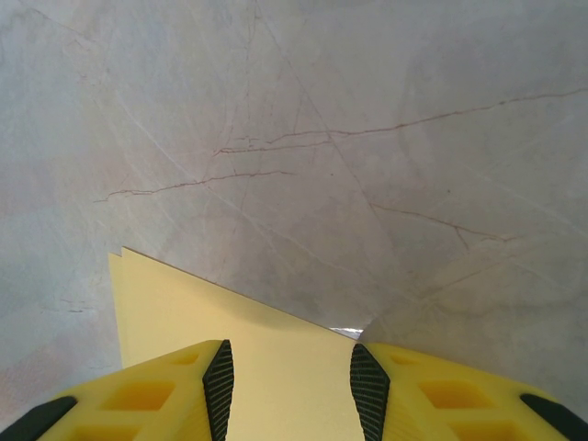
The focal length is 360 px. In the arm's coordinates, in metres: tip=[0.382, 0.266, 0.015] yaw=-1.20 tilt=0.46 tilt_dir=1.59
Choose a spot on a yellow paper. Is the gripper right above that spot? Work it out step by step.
Yellow paper: at (292, 392)
Where the gripper would land: (304, 345)
Offset right in the image ≈ -0.004 m
Offset up in the image ≈ -0.018 m
Image right, in the arm's axes = (cos(yaw), sin(yaw)) = (cos(-1.20), sin(-1.20)) = (0.362, -0.932)
Image up, in the arm's axes = (-sin(yaw), cos(yaw)) = (0.932, 0.362)
Move = offset right · image right + offset up · image up = -0.004 · (0.362, -0.932) + (-0.018) · (0.932, 0.362) = (-0.018, -0.003) m
Goal = tip + move = (0.382, 0.266) + (-0.018, -0.003) = (0.364, 0.263) m
Length of the move = √((-0.018)² + (-0.003)²) = 0.018 m
Lined up (within 0.02 m)? 0.018 < 0.02, so yes
